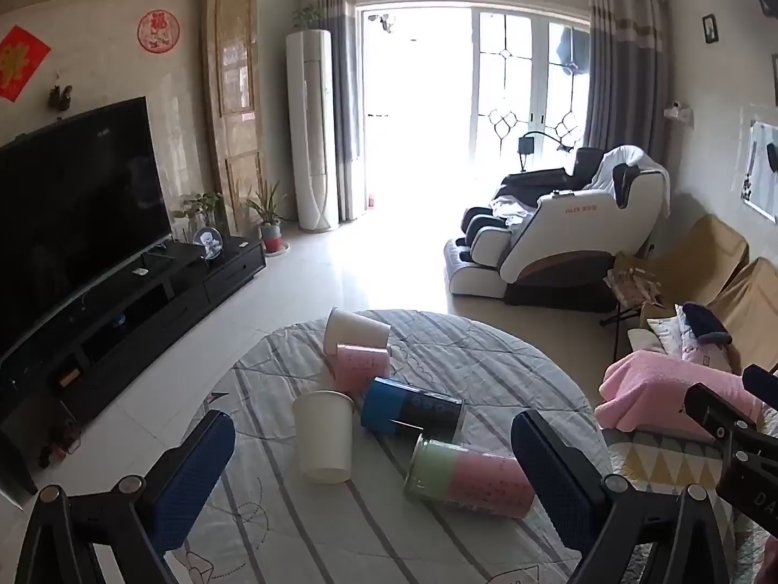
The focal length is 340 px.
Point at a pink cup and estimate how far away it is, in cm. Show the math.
Pixel: (358, 366)
Edge pixels: (333, 368), (389, 368)
Size in pixels = 389 - 333 = 56 px
Real size ≈ 7.0 cm
Distance = focal length × real size / size in pixels = 340 × 7.0 / 56 = 42.5 cm
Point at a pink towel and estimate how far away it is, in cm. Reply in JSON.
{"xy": [645, 386], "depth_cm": 61.2}
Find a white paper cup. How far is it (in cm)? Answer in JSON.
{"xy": [324, 413], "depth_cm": 34.0}
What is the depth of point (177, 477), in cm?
7.0
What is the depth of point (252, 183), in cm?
224.2
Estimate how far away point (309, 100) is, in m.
2.156
